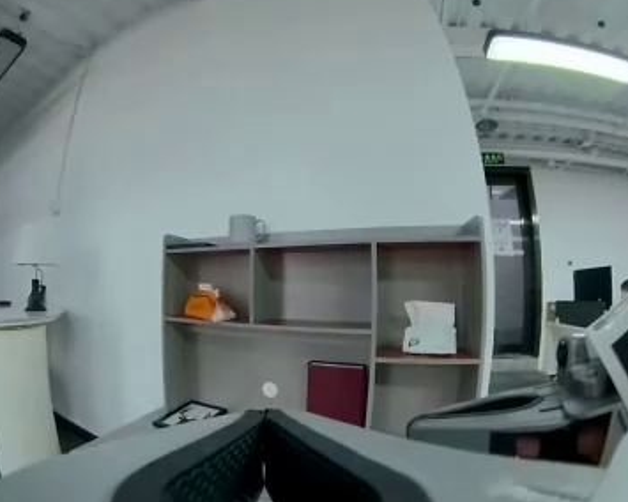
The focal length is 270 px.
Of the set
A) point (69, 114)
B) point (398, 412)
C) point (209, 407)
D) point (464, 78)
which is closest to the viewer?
point (398, 412)

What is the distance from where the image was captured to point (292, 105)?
2.904 ft

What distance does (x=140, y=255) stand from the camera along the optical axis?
0.937 m

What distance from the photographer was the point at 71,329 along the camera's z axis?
990mm

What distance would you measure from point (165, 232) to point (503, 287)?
8.126 feet

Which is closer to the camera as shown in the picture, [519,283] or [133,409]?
[133,409]

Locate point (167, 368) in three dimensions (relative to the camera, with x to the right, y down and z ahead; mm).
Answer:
(-462, 372, 713)

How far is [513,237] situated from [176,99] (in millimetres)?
2680

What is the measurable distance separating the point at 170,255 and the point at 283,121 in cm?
59.4

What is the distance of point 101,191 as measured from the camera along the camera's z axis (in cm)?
104.7

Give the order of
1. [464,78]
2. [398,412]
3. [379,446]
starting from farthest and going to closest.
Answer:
[464,78] → [398,412] → [379,446]

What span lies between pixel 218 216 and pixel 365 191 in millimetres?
490

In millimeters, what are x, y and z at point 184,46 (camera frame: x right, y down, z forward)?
(-588, -1031, 1065)

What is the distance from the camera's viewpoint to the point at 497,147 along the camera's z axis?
258.3 centimetres

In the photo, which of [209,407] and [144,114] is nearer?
[209,407]

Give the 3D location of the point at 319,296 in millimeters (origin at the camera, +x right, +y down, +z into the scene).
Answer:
(17, 132, 781)

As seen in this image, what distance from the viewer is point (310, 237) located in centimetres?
80.7

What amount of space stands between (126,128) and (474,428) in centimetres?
154.5

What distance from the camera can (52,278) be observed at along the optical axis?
107.6 centimetres

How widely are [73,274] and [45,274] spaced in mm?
356

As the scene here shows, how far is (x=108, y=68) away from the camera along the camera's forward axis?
1212 millimetres

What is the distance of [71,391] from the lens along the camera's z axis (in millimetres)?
948
